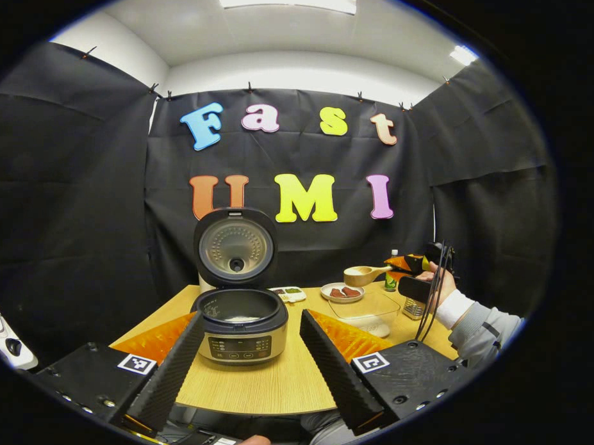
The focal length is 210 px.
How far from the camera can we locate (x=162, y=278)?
89.2cm

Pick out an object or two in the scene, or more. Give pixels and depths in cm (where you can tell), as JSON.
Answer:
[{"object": "small tray", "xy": [288, 293], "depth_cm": 83.4}, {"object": "chopstick holder", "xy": [412, 308], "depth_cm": 54.8}, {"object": "counter", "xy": [259, 387]}, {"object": "plate", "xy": [341, 292], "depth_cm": 82.9}, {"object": "clear container", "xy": [368, 313]}, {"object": "open rice cooker", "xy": [241, 324], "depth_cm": 34.6}]

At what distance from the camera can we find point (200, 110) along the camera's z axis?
3.163 ft

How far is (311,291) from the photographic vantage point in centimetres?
89.6

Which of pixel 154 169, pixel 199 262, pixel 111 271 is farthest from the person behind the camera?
pixel 154 169

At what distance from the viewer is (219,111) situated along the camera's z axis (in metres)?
0.992

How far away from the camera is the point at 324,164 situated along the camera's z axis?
1088 millimetres

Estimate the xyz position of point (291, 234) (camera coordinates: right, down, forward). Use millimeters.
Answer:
(-28, 67, 1043)

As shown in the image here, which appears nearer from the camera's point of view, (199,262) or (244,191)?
(199,262)

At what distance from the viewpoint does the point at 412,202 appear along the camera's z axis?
106.9 cm

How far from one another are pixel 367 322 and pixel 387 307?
0.176m

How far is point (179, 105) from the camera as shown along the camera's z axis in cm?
93.4

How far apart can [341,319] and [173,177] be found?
1076 millimetres

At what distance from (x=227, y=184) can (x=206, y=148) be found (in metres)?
0.274

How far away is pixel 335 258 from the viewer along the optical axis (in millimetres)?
1083

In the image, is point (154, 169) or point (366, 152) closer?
point (154, 169)

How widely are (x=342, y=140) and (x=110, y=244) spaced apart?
136.3 centimetres

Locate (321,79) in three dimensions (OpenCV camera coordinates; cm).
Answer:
(24.1, -113.5, 110.1)
